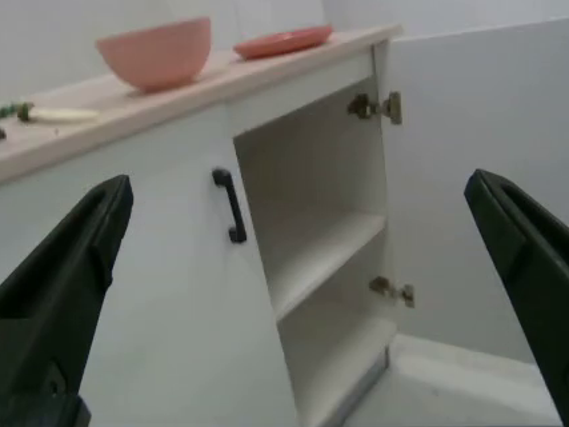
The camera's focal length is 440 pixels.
I want the one farther from the camera, the spot at pixel (305, 151) or the spot at pixel (259, 308).
=> spot at pixel (305, 151)
How far do you reckon the spot at pixel (259, 308) is from the spot at pixel (395, 96) (millimeters)? Leave out the unit.
=> 452
For the log: distance between the spot at pixel (487, 286) and the spot at pixel (533, 212) (millimeters)? Leave out the unit.
=> 837
Work out how far the spot at pixel (305, 151) is from the spot at pixel (163, 36). Measure in millimeters. Leave out the unit.
=> 490
How far back from the lens is the spot at pixel (533, 212) (millimeters)? Leave out the unit.
=> 109
